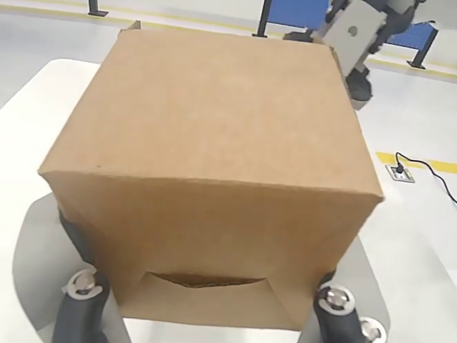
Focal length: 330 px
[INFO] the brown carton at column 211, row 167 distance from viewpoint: 7.7 centimeters.
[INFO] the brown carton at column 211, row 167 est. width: 8.0 centimeters.
